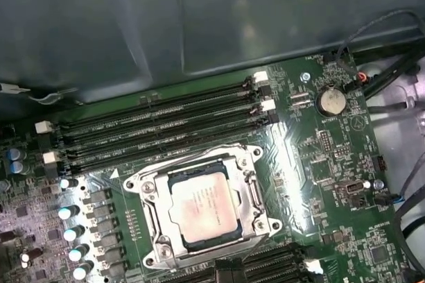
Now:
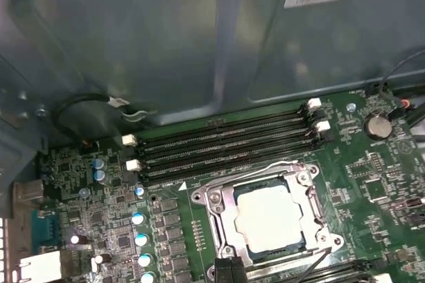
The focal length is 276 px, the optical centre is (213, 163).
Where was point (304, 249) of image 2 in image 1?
[240, 236]
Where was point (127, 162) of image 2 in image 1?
[44, 155]
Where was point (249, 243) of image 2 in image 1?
[184, 232]
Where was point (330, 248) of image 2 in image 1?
[267, 234]
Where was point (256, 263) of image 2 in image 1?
[191, 252]
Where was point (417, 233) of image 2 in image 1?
[356, 213]
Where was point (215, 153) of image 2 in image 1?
[148, 136]
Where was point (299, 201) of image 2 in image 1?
[238, 188]
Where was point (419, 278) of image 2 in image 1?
[351, 256]
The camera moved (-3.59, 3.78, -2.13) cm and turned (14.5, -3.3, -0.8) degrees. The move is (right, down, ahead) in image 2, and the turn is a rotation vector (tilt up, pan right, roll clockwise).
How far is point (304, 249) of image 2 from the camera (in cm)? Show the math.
Match in image 1: (240, 236)
Lens distortion: small
Without the rotation = (240, 236) rotated by (-14.5, 3.3, 0.8) degrees = (258, 320)
Parallax in y = 320 - 249 = 71 px
Pixels from centre = 320 - 163 = 157 px
Depth = (focal length * move down - pixels from centre * move ahead) / parallax = (276 * 3.78 - 157 * (-2.13)) / 71 = (1043.28 - (-334.41)) / 71 = 1377.69 / 71 = 19.4 cm
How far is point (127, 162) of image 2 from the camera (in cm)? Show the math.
Match in image 1: (44, 155)
Lens distortion: small
Without the rotation = (44, 155) rotated by (-14.5, 3.3, 0.8) degrees = (61, 223)
Parallax in x = 61 - 127 = -66 px
Pixels from centre = 61 - 213 = -152 px
Depth = (focal length * move right - pixels from centre * move ahead) / parallax = (276 * (-3.59) - (-152) * (-2.13)) / (-66) = (-990.84 - 323.76) / (-66) = -1314.6 / (-66) = 19.9 cm
